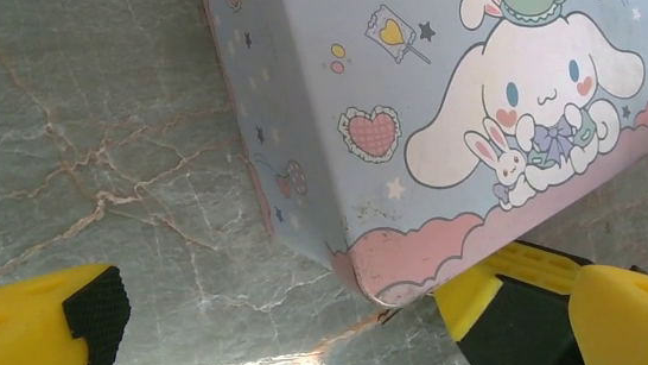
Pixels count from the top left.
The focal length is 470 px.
Input: Quick sanity check: is the pastel tin box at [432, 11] closer than 13 cm to the end effector tips? (Y/N)
Output: Y
